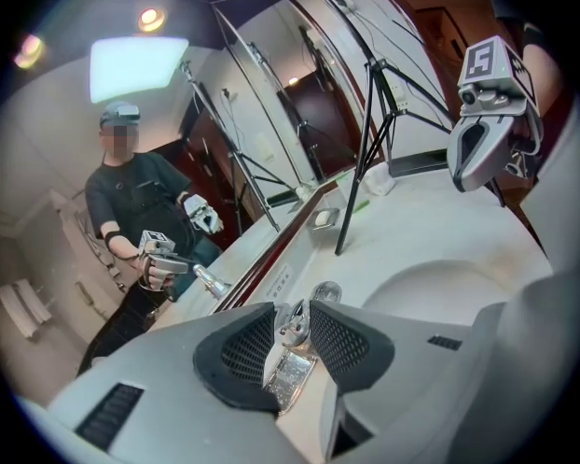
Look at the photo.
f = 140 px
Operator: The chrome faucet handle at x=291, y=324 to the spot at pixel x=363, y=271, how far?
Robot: 21.1 cm.
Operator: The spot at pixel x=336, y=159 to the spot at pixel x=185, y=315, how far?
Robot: 100.4 cm.
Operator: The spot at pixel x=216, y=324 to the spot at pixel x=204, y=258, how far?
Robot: 77.7 cm.
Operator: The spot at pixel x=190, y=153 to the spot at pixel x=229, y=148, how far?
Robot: 124.3 cm.
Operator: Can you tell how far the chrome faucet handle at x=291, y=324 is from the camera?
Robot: 15.7 cm.
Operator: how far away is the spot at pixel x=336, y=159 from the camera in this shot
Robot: 69.1 cm.
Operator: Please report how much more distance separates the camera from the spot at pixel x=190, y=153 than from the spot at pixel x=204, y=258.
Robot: 56.8 cm.
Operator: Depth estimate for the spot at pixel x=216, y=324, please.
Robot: 6.9 cm.
